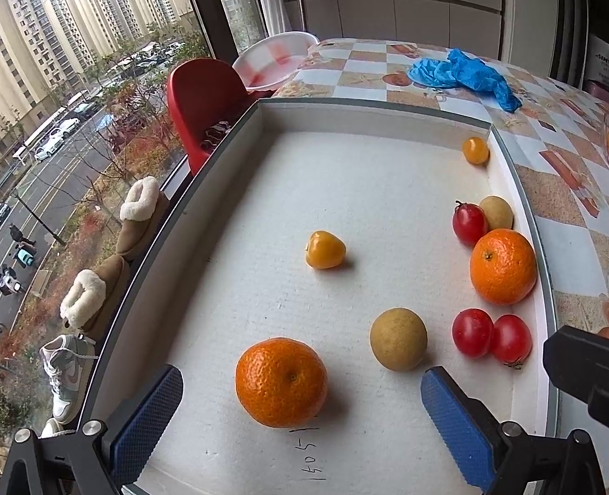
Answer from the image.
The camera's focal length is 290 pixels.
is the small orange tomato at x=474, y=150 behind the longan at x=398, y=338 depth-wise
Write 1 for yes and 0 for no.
1

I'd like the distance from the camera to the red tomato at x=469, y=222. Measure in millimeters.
It's 145 millimeters away.

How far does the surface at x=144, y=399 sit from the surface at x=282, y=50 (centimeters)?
approx 137.3 centimeters

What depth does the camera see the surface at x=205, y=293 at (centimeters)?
Maybe 15.9 centimeters.

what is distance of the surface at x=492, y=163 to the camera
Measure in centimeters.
About 18.6 centimeters.

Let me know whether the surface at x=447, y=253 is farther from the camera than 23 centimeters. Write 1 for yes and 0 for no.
0

